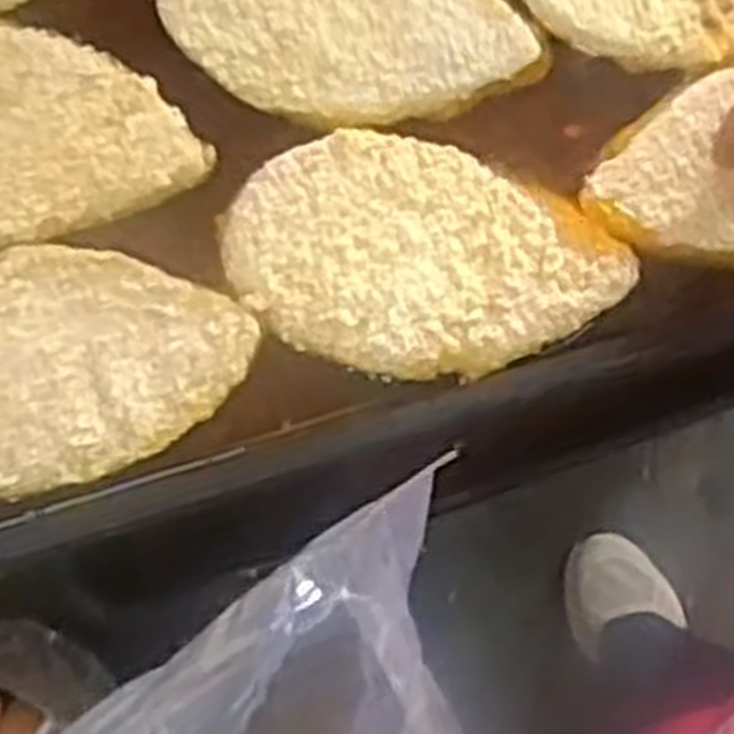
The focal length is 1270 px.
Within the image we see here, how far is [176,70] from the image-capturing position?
481mm

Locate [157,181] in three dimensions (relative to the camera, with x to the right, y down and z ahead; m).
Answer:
(-0.077, -0.069, 0.469)

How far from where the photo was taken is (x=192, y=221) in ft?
1.554

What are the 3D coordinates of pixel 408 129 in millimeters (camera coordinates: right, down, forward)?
(16, -90, 477)

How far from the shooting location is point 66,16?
486mm

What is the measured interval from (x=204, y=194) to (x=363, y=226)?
6.3 centimetres

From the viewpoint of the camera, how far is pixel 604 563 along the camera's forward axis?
1197mm

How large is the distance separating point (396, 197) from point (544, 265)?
6.0 cm

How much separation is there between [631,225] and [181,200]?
0.167 m

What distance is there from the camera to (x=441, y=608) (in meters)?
1.219

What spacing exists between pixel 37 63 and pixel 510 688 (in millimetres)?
877

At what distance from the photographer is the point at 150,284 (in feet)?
1.530

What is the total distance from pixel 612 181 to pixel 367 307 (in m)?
0.104

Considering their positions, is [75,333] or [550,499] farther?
[550,499]

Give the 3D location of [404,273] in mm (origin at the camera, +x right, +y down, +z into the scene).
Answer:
(13, -34, 459)

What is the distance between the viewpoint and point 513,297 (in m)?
0.457

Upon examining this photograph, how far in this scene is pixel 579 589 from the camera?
118.8cm

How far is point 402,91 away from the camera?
1.556ft

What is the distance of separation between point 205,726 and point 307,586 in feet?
0.126
